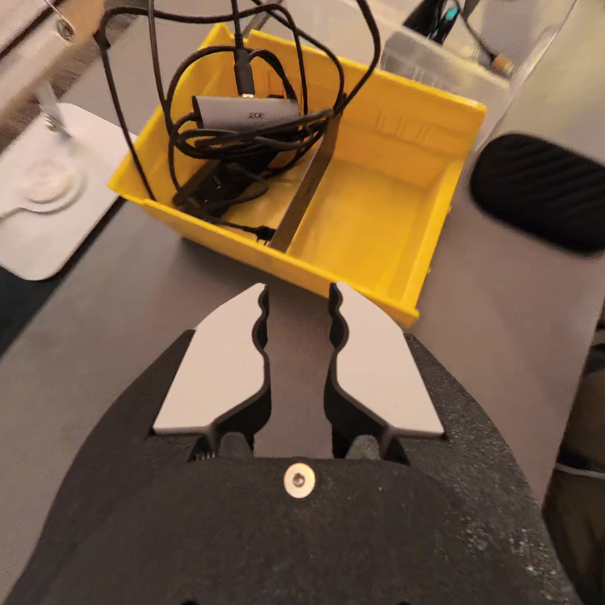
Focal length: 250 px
1. The spot at pixel (469, 371) — depth?
28.5 cm.
2. Who's closer to the camera, the spot at pixel (440, 61) or the spot at pixel (567, 81)?
The spot at pixel (440, 61).
3. How much is the distance from the spot at pixel (202, 346) to the spot at pixel (440, 61)?
38.5 cm.
4. closer one? the spot at pixel (162, 429) / the spot at pixel (544, 455)
The spot at pixel (162, 429).
5. So how far is the spot at pixel (469, 371) from the spot at pixel (162, 429)?
31.8 cm.
6. Would you say the spot at pixel (297, 204) or the spot at pixel (202, 346) is farther from the camera?
The spot at pixel (297, 204).
7. Please determine how far apart the spot at pixel (567, 81) and the spot at pixel (297, 204) are.
46.2 cm.
